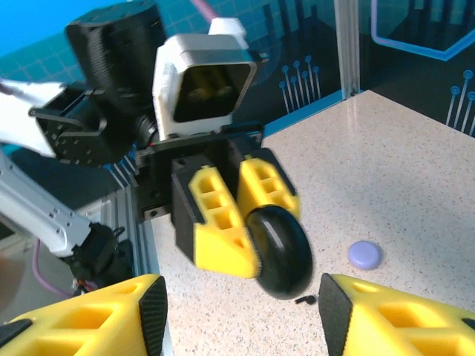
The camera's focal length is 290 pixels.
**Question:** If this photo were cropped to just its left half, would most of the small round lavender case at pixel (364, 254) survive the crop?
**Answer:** no

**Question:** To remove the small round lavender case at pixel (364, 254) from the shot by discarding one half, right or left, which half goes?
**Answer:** right

